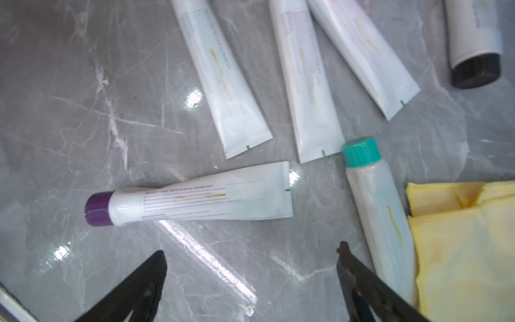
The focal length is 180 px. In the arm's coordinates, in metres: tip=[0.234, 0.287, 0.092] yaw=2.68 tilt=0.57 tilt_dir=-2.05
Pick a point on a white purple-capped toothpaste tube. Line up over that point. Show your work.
White purple-capped toothpaste tube: at (195, 197)
Spot straight below the gripper: (251, 221)
Error right in the image ≈ -0.052 m
Error up in the image ≈ 0.023 m
Image right, in the arm's axes = (cos(yaw), sin(yaw)) = (cos(2.68), sin(2.68)) = (-0.895, 0.445)
Image up, in the arm's axes = (-sin(yaw), cos(yaw)) = (-0.445, -0.895)
Move = error right × image right + error up × image up = -0.052 × (-0.895, 0.445) + 0.023 × (-0.445, -0.895) = (0.036, -0.044) m
New position = tip + move = (0.234, 0.287) + (0.036, -0.044) = (0.270, 0.243) m
Distance to move = √(0.036² + (-0.044)²) = 0.057 m
Lined up to begin with (within 0.02 m)? 0.057 ≥ 0.02, so no
